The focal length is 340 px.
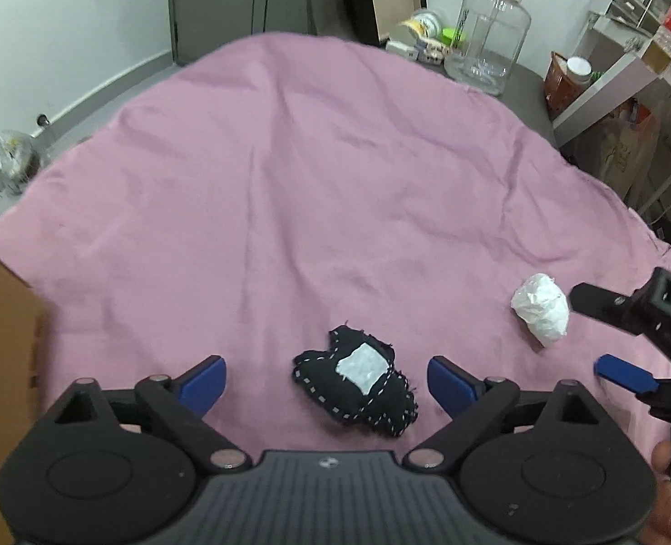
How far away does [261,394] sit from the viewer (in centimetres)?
16.5

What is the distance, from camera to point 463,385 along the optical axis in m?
0.11

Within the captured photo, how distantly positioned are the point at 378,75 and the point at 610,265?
0.32 m

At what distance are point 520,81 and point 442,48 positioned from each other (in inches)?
8.59

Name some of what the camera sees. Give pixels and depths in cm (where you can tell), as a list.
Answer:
- white shelf [612, 85]
- large glass jar [490, 35]
- pink bedspread [313, 194]: 23.8 cm

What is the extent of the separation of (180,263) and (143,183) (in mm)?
87

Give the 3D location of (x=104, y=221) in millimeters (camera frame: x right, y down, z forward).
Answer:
(-171, -39, 206)

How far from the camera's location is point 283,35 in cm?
37.7

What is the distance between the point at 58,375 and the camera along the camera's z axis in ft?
0.49

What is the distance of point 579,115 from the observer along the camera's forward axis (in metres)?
0.41

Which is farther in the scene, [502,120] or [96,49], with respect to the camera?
[96,49]

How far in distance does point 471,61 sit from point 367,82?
0.27 meters

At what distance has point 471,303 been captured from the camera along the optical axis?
214mm

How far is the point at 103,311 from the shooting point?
17.5cm

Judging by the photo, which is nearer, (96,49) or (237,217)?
(237,217)

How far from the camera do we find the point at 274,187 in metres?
0.23

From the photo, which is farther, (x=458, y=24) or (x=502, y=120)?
(x=458, y=24)

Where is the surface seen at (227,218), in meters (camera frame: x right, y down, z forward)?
(-0.072, -0.036, 0.218)
